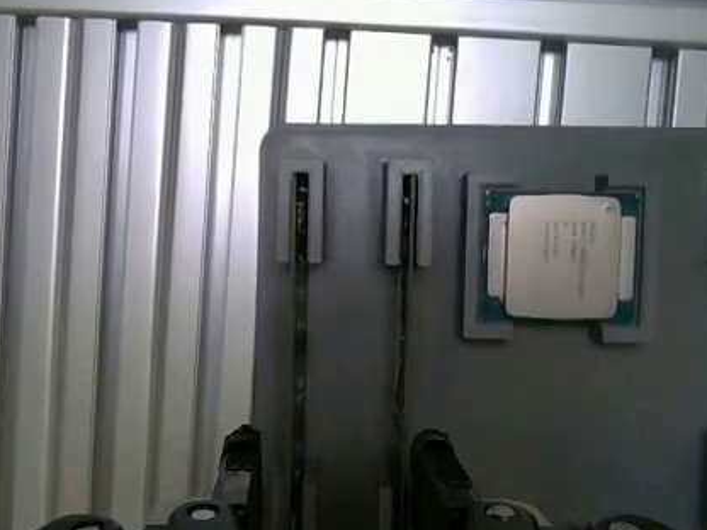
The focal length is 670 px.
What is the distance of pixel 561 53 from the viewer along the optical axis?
0.832 feet

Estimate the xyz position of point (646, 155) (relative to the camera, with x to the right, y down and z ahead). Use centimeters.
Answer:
(10.3, -3.9, 24.6)

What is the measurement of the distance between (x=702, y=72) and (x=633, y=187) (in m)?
0.06

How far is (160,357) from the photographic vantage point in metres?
0.25

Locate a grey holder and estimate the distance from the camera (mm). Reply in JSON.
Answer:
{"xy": [556, 420], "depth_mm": 250}

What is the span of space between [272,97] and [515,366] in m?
0.13

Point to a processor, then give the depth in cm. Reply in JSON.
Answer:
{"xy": [563, 260], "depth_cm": 23.3}

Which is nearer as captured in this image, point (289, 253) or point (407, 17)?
point (289, 253)

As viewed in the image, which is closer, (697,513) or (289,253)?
(289,253)

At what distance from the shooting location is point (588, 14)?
0.823 ft

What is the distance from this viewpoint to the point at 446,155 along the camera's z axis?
24.3 cm

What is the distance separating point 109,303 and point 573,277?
170 mm

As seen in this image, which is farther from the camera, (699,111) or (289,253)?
(699,111)

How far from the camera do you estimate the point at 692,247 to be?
24.8 cm

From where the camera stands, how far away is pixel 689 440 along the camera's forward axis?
0.25 metres

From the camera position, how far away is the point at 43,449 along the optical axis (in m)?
0.25

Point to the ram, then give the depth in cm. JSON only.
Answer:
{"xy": [301, 350], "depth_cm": 24.1}

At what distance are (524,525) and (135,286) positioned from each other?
18.4 cm

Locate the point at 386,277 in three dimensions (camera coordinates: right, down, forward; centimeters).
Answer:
(1.1, 0.5, 24.4)

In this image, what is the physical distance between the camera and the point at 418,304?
0.24 meters
